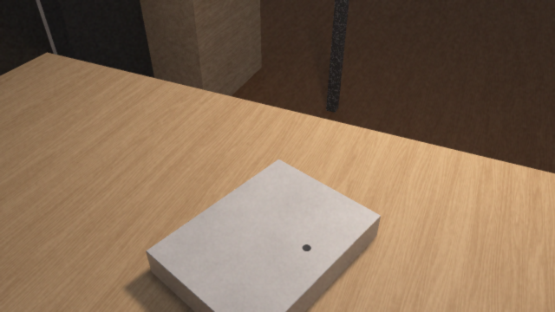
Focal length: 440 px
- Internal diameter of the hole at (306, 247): 0.8 cm
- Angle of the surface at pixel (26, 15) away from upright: 0°
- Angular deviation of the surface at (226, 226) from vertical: 90°
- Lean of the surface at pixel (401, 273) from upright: 90°
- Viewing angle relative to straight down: 52°
